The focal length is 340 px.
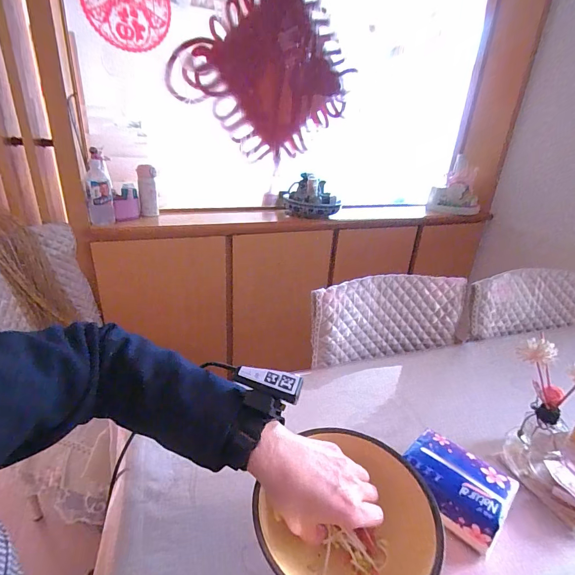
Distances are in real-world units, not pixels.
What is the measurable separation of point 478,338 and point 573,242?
1.02 metres

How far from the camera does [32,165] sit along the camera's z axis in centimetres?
101.5

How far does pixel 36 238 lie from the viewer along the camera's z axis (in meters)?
0.96

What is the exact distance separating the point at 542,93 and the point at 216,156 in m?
1.36

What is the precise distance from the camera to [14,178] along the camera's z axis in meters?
1.01

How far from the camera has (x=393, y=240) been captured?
1534 mm

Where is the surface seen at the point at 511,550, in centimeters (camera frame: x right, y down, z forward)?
(25.8, 30.3, 39.5)

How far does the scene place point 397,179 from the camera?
179.8 centimetres

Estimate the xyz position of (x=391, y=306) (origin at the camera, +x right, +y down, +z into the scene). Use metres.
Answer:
(0.249, 0.046, 0.823)

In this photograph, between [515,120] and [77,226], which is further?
[515,120]

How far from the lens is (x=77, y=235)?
1.07 m

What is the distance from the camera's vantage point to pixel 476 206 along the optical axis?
163.0cm

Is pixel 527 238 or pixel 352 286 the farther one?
pixel 527 238

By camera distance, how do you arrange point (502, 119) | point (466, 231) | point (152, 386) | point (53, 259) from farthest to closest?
point (466, 231), point (502, 119), point (53, 259), point (152, 386)

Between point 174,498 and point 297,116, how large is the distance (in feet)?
5.17

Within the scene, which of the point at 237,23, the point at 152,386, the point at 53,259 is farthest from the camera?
the point at 237,23

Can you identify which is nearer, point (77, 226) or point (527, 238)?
point (77, 226)

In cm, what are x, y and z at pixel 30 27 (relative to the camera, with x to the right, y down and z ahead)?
(-66.4, -67.1, 88.5)

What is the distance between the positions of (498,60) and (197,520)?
181.6 centimetres

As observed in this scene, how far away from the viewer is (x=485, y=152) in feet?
5.07

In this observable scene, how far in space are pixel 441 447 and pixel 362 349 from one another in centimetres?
36.4

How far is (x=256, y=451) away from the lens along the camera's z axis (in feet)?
1.09

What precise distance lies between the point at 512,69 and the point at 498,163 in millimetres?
359
